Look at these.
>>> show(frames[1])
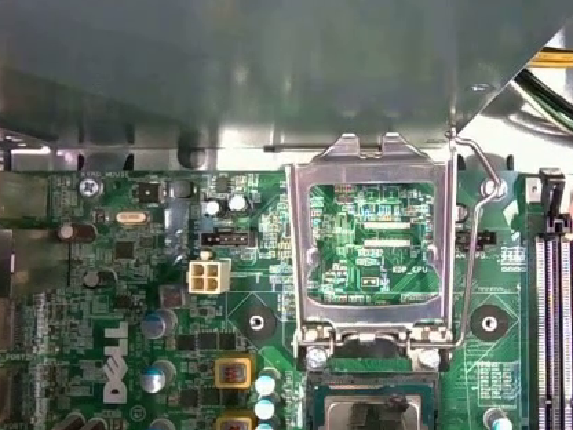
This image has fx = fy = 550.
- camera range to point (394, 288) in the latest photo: 17 centimeters
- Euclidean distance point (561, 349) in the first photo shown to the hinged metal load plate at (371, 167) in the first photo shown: 8 centimeters
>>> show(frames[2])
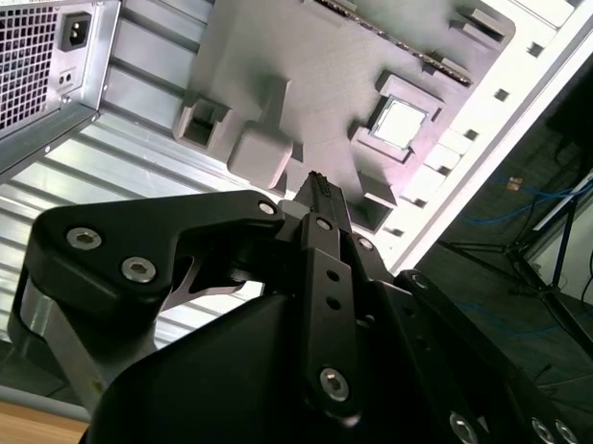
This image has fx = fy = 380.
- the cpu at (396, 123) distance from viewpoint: 32 centimeters
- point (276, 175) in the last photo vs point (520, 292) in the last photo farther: point (520, 292) in the last photo
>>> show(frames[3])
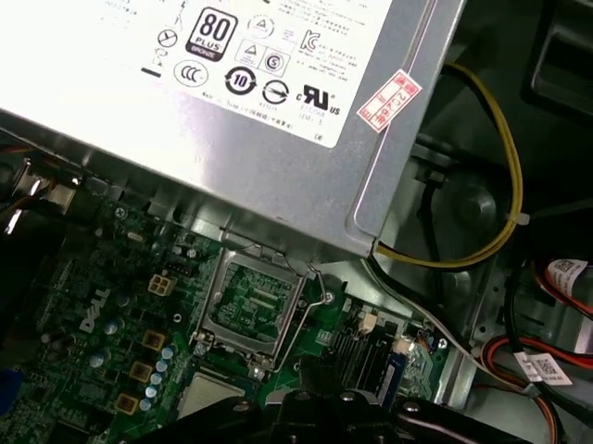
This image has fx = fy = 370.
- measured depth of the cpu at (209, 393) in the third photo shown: 20 centimeters
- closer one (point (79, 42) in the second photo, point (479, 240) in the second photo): point (79, 42) in the second photo
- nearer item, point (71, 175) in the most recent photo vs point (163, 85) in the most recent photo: point (163, 85) in the most recent photo
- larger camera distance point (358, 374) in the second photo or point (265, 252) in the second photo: point (265, 252) in the second photo
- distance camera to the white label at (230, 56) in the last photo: 8 centimeters
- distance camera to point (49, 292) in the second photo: 7 centimeters
